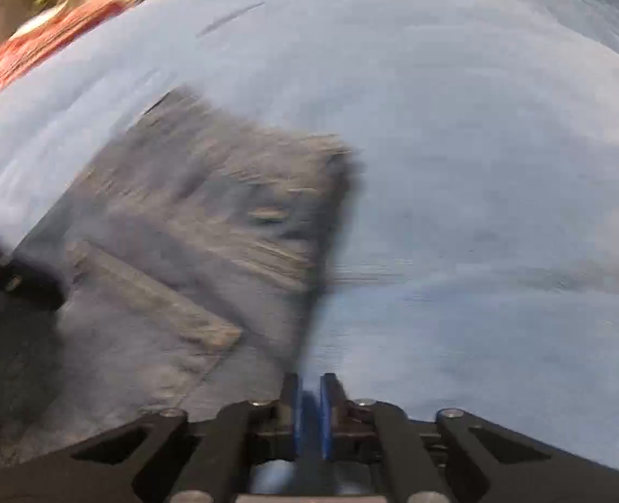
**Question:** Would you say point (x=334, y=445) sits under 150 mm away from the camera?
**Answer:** Yes

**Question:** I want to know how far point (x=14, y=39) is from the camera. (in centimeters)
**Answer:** About 108.7 cm from the camera.

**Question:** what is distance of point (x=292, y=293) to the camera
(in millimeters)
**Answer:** 200 mm.

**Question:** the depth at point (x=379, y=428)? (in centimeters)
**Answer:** It's 8.3 cm away.

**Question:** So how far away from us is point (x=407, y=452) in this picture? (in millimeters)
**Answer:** Maybe 70 mm.

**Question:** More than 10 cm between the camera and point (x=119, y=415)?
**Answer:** Yes

